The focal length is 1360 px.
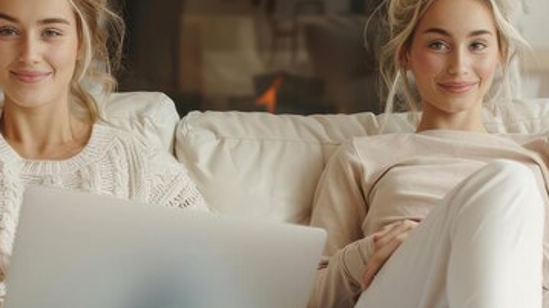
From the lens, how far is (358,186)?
2.18 m

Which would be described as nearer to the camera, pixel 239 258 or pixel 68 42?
pixel 239 258

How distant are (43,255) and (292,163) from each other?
2.54 ft

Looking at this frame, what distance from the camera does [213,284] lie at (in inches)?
65.0

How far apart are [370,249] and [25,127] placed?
0.56m

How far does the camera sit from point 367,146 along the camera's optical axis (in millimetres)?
2232

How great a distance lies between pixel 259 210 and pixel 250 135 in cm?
16

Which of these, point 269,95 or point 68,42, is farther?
point 269,95

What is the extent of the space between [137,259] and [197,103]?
3.04m

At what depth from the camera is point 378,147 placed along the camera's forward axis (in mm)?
2228

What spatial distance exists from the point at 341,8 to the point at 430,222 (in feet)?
9.66

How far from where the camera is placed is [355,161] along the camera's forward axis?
7.20 feet

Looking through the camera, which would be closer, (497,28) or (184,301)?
(184,301)

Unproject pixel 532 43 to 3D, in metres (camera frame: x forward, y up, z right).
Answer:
(4.80, 0.39, 0.91)

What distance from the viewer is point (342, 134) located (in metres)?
2.34

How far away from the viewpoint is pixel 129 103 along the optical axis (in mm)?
2313

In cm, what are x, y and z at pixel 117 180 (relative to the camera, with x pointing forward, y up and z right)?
(207, -4, -24)

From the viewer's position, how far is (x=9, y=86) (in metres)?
2.06

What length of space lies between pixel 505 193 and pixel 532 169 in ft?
1.78

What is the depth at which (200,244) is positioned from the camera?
1628 mm

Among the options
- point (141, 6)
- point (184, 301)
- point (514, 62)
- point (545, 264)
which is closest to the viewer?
point (184, 301)

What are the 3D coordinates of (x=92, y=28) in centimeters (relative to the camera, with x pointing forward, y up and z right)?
(215, 20, -29)

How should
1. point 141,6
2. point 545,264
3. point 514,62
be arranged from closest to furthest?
point 545,264 → point 514,62 → point 141,6
